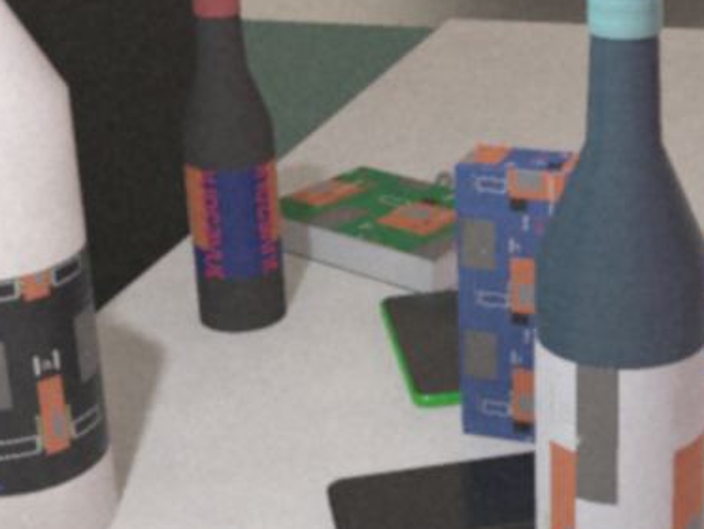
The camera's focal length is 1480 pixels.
Query: Tell me how far into the scene the bottle near (231, 174) sits, measured from the camera.
Result: Around 973 millimetres.
Query: How far back from the lens is the phone near (435, 505)?
Result: It's about 784 millimetres away.
Query: Tell me how far into the scene the spot at pixel (291, 159) sits, measured from the camera.
Result: 1353 millimetres or so.
Query: Which one is less deep in the scene, the spot at pixel (474, 46) or the spot at pixel (217, 46)?
Result: It looks like the spot at pixel (217, 46) is nearer.
Query: Which would the camera see as farther away: the spot at pixel (85, 395) or the spot at pixel (182, 195)?
Result: It would be the spot at pixel (182, 195).
Query: What's the distance to the spot at pixel (629, 70) from the camera position?
Result: About 577 millimetres from the camera.
